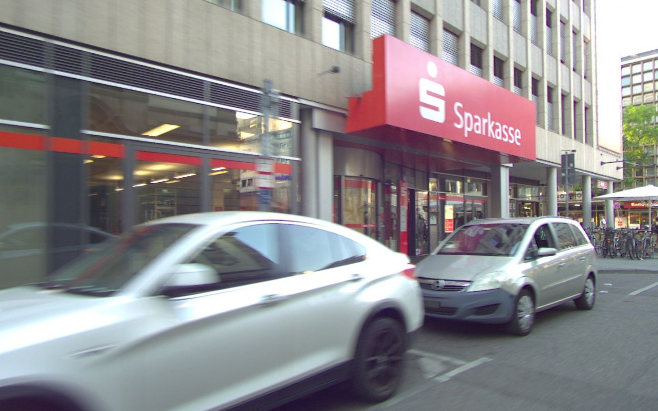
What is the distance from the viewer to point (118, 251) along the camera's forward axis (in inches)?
126

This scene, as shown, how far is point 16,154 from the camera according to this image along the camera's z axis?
6238 mm

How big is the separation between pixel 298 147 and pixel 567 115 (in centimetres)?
1786

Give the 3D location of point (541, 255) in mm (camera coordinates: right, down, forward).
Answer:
(3080, 709, 6516)

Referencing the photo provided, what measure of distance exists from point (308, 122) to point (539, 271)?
5772 mm

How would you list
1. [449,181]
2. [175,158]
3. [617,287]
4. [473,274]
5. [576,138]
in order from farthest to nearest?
[449,181], [576,138], [617,287], [175,158], [473,274]

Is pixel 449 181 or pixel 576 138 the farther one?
pixel 449 181

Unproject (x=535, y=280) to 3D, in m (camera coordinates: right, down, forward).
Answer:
(2.83, 1.00, 6.17)

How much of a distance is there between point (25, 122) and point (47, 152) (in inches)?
34.9

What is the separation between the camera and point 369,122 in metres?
10.1

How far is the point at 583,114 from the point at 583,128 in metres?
0.71

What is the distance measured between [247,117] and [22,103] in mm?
4020

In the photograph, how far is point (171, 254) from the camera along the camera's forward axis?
264 centimetres

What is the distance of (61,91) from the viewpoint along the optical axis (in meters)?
6.37

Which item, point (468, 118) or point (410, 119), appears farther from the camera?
point (468, 118)

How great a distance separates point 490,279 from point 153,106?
6517 mm

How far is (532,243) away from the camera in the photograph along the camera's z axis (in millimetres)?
6706

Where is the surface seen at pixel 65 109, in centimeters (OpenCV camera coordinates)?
(-392, -137, 635)

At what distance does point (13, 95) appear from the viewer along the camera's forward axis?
6.50 meters

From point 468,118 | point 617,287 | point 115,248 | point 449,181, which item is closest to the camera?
point 115,248

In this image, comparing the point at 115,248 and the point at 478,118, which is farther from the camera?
the point at 478,118

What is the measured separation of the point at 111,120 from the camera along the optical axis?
357 inches

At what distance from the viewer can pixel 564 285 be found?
6998mm
